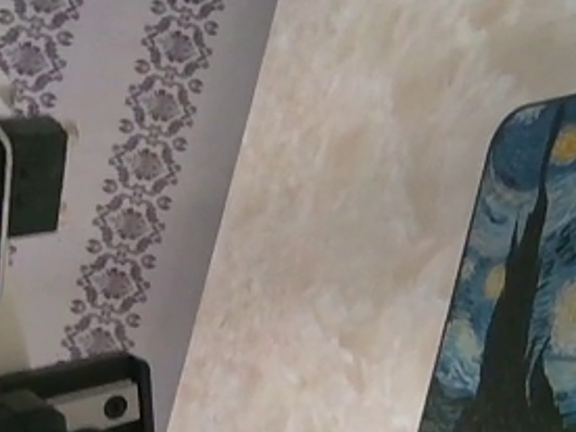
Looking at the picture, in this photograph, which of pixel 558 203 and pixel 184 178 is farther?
pixel 184 178

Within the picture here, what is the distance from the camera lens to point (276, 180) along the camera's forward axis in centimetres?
67.4

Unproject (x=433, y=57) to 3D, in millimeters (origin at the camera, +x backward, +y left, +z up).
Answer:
(-503, -84, 91)

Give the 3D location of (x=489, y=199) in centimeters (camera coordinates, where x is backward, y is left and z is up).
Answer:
(-28.4, -6.7, 0.5)

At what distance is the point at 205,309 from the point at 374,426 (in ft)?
1.060

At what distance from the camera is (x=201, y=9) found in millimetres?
833

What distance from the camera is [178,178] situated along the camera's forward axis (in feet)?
2.678

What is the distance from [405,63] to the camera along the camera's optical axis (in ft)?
1.748

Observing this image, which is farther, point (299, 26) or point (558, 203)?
point (299, 26)

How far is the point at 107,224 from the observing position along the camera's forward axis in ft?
2.580

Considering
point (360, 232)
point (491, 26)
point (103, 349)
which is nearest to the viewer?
point (491, 26)

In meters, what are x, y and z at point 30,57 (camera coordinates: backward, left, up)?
(-0.763, 0.239, 0.146)

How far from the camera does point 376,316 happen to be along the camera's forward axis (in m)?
0.471

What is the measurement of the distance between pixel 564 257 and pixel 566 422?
0.160 feet

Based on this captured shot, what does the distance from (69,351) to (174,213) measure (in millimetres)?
169

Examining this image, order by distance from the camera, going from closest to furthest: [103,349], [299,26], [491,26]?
[491,26], [299,26], [103,349]

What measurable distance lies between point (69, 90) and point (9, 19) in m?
0.082

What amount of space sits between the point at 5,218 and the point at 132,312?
66.3cm

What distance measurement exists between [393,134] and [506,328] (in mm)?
276

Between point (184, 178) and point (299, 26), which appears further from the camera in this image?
point (184, 178)

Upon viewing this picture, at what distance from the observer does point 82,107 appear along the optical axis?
782mm

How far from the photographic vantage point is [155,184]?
807 mm

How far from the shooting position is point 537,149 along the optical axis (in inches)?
10.63
